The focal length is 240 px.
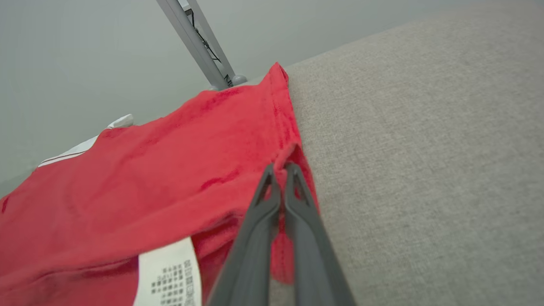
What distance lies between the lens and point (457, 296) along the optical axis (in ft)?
0.320

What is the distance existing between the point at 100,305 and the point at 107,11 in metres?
0.581

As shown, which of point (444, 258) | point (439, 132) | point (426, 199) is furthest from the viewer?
point (439, 132)

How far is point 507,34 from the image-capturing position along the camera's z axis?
0.658 feet

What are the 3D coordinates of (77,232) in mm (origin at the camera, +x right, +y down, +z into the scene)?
(-171, 70, 211)

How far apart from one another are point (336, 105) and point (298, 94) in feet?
0.166

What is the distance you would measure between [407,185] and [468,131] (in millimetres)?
60

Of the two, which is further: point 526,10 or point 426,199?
point 526,10

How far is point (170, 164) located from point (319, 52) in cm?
49.2

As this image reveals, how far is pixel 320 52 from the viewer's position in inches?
23.13

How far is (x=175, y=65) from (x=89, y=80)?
0.729ft

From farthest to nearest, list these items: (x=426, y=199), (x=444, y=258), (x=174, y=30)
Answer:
1. (x=174, y=30)
2. (x=426, y=199)
3. (x=444, y=258)

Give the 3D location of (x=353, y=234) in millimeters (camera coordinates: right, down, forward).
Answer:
(46, 46, 132)

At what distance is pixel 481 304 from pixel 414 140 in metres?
0.099

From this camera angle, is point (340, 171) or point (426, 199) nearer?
point (426, 199)

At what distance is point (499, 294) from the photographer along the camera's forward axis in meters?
0.092

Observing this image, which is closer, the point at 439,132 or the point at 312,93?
the point at 439,132

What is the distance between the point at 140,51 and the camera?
566 millimetres

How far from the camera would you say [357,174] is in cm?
15.6

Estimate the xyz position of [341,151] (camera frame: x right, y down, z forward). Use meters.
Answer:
(0.052, -0.001, 0.174)

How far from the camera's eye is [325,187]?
158 mm

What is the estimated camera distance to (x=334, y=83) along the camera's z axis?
0.239 metres

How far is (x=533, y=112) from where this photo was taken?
14.1 cm
